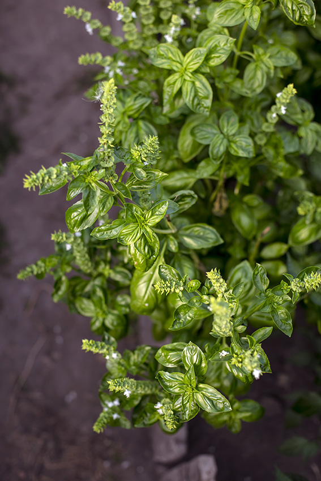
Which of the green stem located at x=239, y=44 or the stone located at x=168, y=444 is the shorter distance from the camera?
green stem
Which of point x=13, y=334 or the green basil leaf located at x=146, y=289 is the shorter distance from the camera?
green basil leaf located at x=146, y=289
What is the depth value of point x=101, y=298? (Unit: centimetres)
46.5
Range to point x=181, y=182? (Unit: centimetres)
47.3
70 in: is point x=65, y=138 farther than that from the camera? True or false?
false
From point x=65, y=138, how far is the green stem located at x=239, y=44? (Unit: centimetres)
48.8
